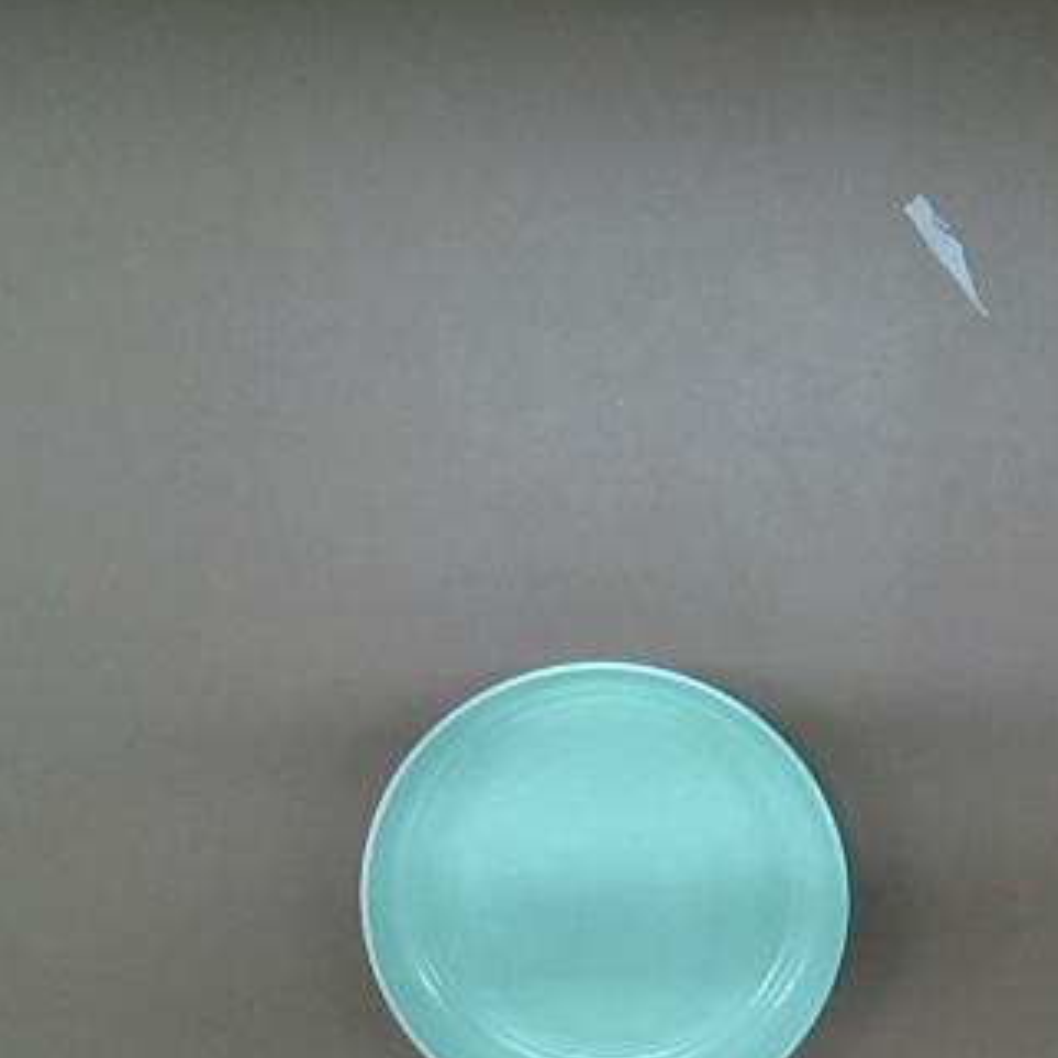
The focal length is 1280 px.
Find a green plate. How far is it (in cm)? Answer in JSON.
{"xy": [604, 891], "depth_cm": 54.1}
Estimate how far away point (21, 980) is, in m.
0.555
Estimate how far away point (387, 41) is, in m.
0.502
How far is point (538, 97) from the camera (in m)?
0.503
